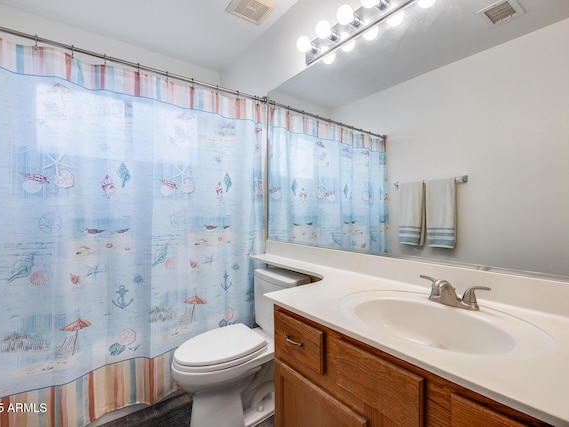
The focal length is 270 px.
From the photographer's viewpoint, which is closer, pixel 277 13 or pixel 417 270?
pixel 417 270

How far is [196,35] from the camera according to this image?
6.86 ft

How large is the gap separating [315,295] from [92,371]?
1.29 metres

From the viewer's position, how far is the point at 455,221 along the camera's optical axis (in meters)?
1.02

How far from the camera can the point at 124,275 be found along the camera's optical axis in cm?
149

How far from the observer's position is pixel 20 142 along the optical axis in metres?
1.28

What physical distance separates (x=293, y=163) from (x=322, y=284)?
0.97 meters

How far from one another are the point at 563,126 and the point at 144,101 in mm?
1849

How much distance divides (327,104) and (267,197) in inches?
29.5

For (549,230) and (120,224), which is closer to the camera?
(549,230)

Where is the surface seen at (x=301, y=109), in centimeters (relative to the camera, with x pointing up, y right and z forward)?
(70, 12, 179)

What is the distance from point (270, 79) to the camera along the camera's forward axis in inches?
79.1

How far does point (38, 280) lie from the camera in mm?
1318

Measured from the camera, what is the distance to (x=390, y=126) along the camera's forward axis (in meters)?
1.24

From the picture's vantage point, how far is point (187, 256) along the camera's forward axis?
165cm

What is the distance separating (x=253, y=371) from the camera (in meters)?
1.37

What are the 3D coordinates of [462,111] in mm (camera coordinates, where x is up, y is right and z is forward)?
(393, 687, 998)

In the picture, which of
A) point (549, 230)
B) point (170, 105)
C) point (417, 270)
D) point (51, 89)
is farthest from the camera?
point (170, 105)

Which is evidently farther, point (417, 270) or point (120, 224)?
point (120, 224)

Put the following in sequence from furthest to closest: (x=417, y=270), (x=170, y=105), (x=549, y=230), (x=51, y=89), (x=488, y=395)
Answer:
(x=170, y=105), (x=51, y=89), (x=417, y=270), (x=549, y=230), (x=488, y=395)

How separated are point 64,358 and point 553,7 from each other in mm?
2419

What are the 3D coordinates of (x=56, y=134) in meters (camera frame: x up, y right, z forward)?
(0.39, -1.11, 1.35)

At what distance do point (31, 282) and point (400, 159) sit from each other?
181 cm
